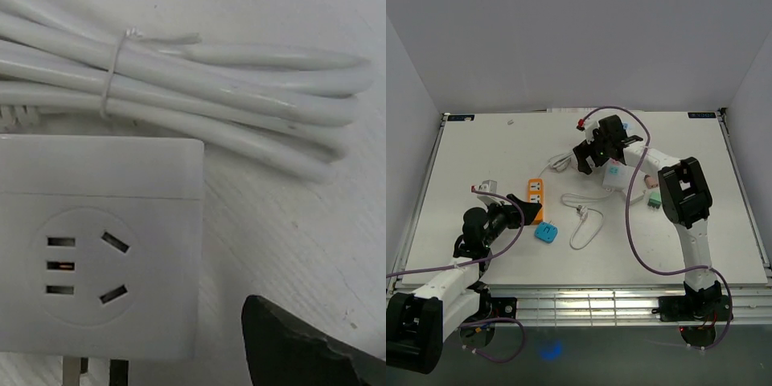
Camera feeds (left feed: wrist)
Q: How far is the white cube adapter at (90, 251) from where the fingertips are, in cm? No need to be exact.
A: 3
